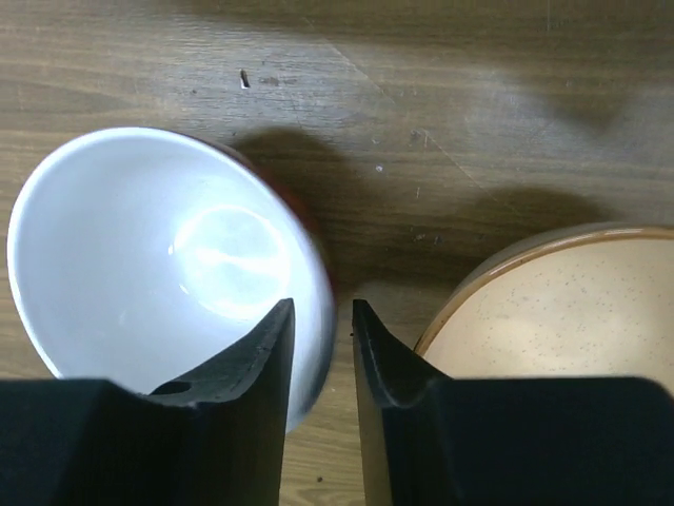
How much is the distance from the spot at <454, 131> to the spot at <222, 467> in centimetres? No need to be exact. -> Around 14 cm, point to point.
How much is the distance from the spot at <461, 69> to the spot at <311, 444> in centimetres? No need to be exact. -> Around 20 cm, point to point.
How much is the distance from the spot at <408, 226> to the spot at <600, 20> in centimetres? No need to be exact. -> Around 10 cm, point to point.
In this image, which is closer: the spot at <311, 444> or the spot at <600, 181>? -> The spot at <600, 181> is closer to the camera.
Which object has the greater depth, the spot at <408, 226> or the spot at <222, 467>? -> It's the spot at <408, 226>.
